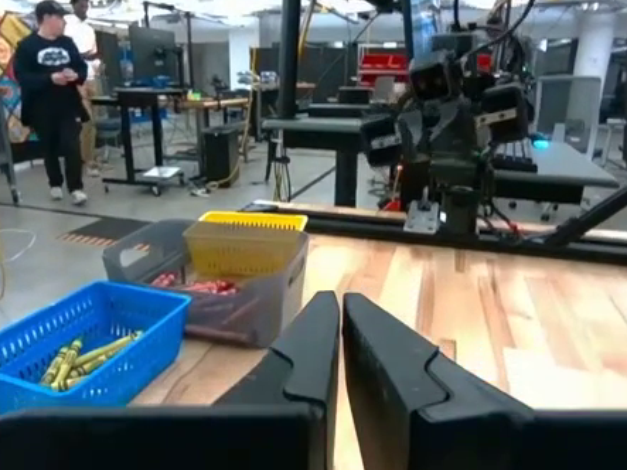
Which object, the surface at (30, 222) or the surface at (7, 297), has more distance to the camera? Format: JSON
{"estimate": "surface at (30, 222)"}
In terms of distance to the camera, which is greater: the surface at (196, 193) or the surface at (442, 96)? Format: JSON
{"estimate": "surface at (196, 193)"}
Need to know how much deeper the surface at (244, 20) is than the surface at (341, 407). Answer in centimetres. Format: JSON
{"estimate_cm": 430}
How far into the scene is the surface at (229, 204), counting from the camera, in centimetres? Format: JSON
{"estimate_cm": 385}
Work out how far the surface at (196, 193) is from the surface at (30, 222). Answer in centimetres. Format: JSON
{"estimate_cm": 138}
